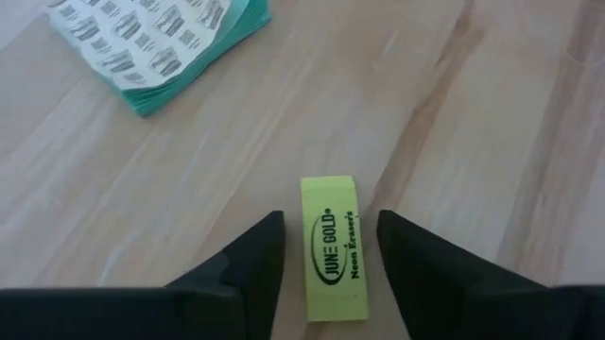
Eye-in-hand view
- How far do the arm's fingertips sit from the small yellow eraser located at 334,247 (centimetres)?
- Around 0.8 centimetres to the small yellow eraser located at 334,247.
